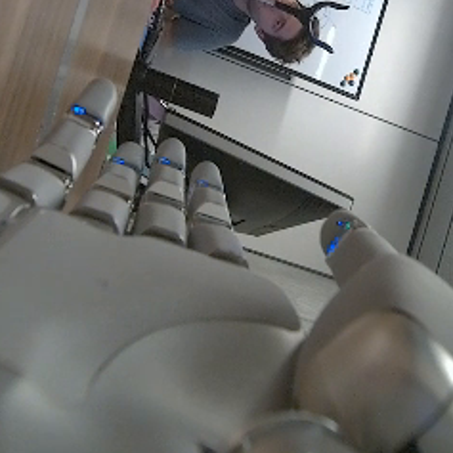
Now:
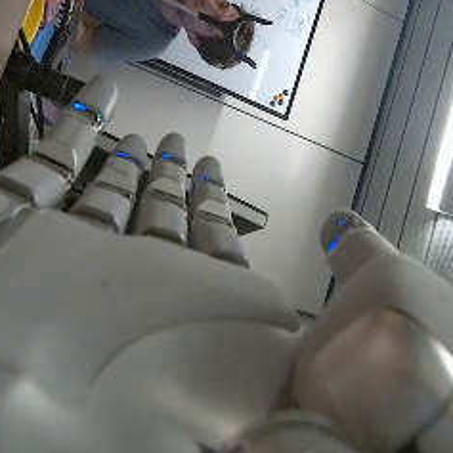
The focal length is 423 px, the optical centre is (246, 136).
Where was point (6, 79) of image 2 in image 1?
[129, 85]
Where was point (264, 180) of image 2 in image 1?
[335, 161]
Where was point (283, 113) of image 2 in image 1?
[354, 93]
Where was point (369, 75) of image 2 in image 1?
[445, 49]
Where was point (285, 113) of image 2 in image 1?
[356, 93]
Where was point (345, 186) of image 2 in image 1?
[418, 165]
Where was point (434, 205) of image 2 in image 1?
out of view
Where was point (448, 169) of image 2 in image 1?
out of view
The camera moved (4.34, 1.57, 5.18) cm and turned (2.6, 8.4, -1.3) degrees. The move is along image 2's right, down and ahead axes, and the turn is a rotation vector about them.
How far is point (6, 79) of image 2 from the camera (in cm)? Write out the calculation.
In image 1: (129, 85)
Lens distortion: small
With the camera's turn undone = (129, 85) rotated by (-2.6, -8.4, 1.3) degrees = (61, 99)
Parallax in x = 61 − 6 = 55 px
Pixels from centre = 61 − 246 = -185 px
Depth = (focal length × move right − pixels from centre × move ahead) ÷ parallax = (423 × 4.34 − (-185) × 5.18) ÷ 55 = (1835.82 − (-958.3)) ÷ 55 = 2794.12 ÷ 55 = 50.8 cm
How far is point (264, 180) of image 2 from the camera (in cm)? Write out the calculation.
In image 1: (335, 161)
Lens distortion: small
With the camera's turn undone = (335, 161) rotated by (-2.6, -8.4, 1.3) degrees = (271, 181)
Parallax in x = 271 − 264 = 7 px, too small to triangulate
Depth ≈ 242.3 cm
